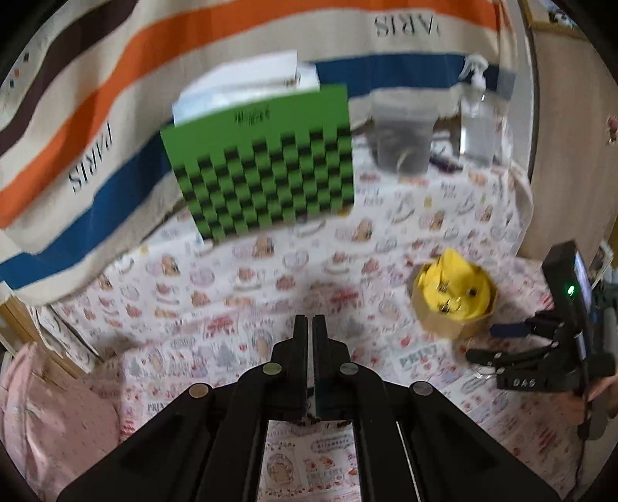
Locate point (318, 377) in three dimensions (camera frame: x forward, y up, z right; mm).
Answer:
(78, -42, 3)

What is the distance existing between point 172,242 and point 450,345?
375 millimetres

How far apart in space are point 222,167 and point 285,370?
18.7cm

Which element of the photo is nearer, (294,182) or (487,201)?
(294,182)

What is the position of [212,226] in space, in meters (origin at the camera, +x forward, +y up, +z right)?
(0.236, 0.036, -0.103)

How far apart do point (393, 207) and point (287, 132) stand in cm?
17.5

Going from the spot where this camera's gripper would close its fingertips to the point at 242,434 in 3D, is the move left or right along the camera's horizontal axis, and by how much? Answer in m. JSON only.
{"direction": "left", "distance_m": 0.017}

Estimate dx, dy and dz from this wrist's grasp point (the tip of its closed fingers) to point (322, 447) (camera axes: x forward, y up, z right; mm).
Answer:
(54, -154, 14)

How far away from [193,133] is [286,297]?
26.0 centimetres

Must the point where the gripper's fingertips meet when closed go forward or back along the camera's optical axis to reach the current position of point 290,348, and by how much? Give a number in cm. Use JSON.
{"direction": "back", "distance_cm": 3.7}

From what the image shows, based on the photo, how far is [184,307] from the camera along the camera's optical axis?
33.2 cm

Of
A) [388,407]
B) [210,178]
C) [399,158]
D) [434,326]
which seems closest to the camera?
[388,407]

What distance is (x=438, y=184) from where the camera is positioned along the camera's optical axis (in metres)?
0.289

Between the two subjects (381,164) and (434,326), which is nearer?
(434,326)

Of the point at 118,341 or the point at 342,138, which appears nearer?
the point at 342,138

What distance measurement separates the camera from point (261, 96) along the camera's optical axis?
18.2cm

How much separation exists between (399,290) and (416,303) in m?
0.043

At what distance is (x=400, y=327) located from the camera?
0.933 feet

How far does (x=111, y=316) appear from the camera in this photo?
0.306 metres

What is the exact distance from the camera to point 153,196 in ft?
0.851

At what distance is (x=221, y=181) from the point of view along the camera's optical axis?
0.206m

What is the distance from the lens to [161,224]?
0.295 metres

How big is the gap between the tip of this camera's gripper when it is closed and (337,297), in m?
0.192

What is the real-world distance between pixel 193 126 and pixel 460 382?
37.8 centimetres

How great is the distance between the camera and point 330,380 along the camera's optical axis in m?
0.076

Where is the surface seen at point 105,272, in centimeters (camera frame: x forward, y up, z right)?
(25.5, -1.8, -30.3)

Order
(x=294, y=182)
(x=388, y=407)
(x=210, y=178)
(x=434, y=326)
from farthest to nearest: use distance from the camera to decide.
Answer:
(x=434, y=326) > (x=294, y=182) > (x=210, y=178) > (x=388, y=407)
